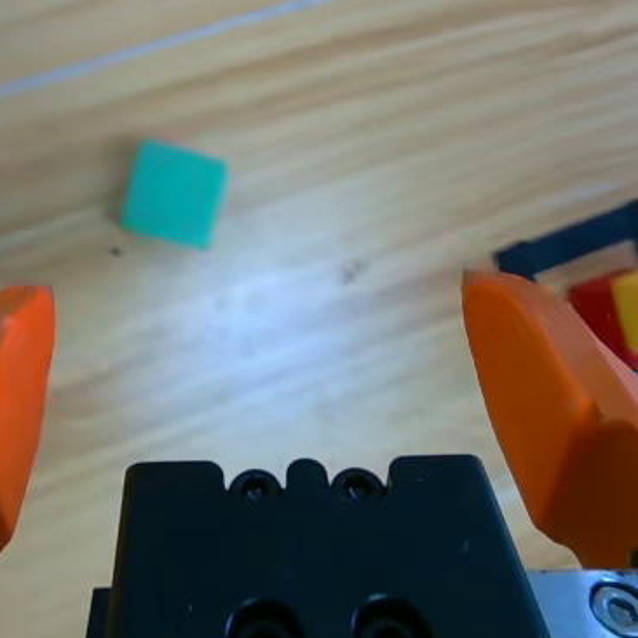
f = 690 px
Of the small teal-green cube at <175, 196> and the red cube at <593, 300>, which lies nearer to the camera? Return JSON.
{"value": "small teal-green cube"}
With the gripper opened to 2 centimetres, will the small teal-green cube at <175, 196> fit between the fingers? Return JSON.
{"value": false}
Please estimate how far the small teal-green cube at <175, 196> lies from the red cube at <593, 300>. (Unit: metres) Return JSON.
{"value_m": 0.229}
